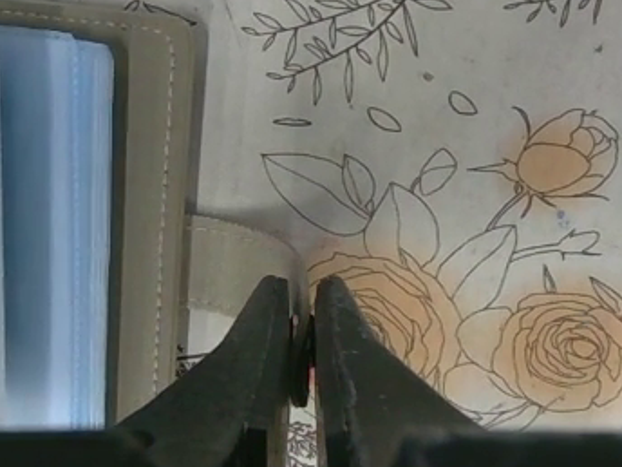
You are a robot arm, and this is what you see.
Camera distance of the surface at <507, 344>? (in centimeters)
16.1 cm
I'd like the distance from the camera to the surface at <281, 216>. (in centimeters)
16.5 cm
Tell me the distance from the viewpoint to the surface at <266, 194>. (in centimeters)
16.5 cm
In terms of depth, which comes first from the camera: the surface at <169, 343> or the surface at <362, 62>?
the surface at <362, 62>
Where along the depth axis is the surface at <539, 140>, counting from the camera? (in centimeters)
14.8 cm
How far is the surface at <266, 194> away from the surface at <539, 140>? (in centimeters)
5.6 cm
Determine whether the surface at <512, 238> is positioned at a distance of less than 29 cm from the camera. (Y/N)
Y
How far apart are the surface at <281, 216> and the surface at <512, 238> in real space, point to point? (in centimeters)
4.7 cm
